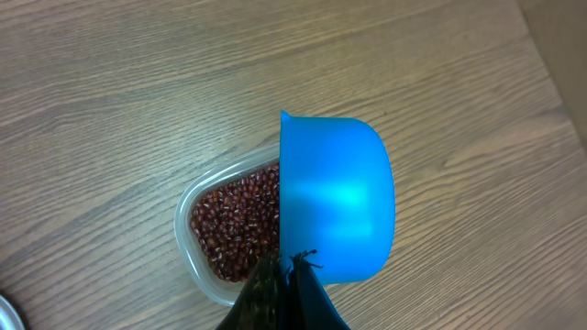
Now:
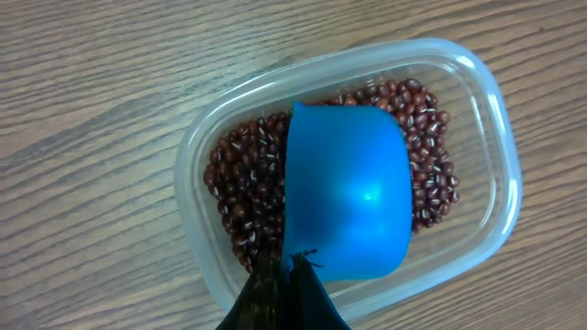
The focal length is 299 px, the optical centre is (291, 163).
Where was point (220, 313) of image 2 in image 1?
[206, 319]
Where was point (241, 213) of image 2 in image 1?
[212, 242]
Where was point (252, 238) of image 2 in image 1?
[220, 257]
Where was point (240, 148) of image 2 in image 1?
[208, 206]
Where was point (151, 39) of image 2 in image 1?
[148, 146]
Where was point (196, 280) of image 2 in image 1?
[187, 297]
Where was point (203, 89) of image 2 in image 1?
[182, 172]
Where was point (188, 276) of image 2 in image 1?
[180, 295]
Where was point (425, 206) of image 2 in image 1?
hidden
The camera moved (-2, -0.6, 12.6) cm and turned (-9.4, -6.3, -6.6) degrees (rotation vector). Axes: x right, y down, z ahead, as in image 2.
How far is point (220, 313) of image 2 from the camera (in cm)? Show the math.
Match in image 1: (206, 319)
Lens distortion: small
Corrected for the turn = (206, 319) rotated by (9.4, 6.3, 6.6) degrees = (232, 250)
Disparity in y = 250 - 313 = -63 px
Pixels from centre = 250 - 163 = 87 px
Depth = (focal length * move down - pixels from centre * move ahead) / disparity = (299 * (-0.6) - 87 * 12.6) / (-63) = (-179.4 - 1096.2) / (-63) = -1275.6 / (-63) = 20.2 cm
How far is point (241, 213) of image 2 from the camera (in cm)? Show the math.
Match in image 1: (212, 242)
Lens distortion: small
Corrected for the turn = (212, 242) rotated by (9.4, 6.3, 6.6) degrees = (243, 183)
Disparity in y = 183 - 213 = -30 px
Pixels from centre = 183 - 163 = 20 px
Depth = (focal length * move down - pixels from centre * move ahead) / disparity = (299 * (-0.6) - 20 * 12.6) / (-30) = (-179.4 - 252) / (-30) = -431.4 / (-30) = 14.4 cm
